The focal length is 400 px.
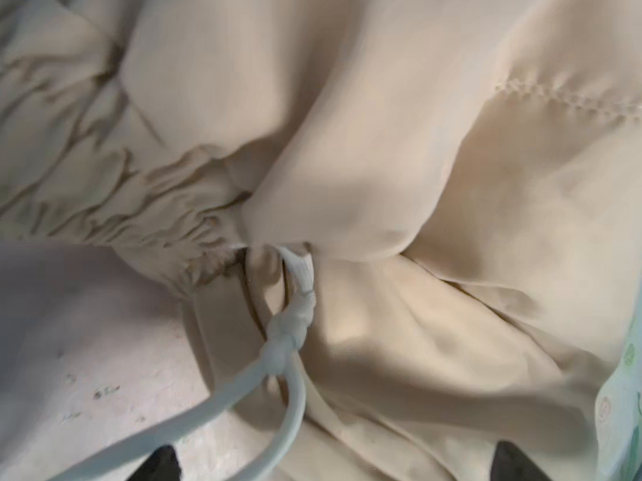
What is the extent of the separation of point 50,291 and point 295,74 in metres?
0.10

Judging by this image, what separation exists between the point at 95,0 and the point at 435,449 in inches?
5.74

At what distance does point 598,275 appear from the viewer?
0.438 feet

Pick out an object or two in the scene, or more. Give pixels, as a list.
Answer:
- drawstring [286, 331]

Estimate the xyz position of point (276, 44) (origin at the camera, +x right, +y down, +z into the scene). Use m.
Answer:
(-0.009, -0.036, 0.078)

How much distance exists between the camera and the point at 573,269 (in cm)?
13.1

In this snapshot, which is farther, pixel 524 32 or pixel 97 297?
pixel 97 297

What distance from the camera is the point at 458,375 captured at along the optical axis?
149mm

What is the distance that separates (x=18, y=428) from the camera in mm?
117

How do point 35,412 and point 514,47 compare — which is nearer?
point 514,47

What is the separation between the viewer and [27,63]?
0.07 meters

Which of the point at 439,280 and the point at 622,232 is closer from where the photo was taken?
the point at 622,232

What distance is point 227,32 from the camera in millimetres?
73

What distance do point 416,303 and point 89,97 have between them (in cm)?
11.6

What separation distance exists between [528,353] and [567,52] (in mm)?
111

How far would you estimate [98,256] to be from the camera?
4.98 inches

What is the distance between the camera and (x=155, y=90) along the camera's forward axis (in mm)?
79

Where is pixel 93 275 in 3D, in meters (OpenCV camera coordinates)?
(-0.070, 0.010, 0.126)
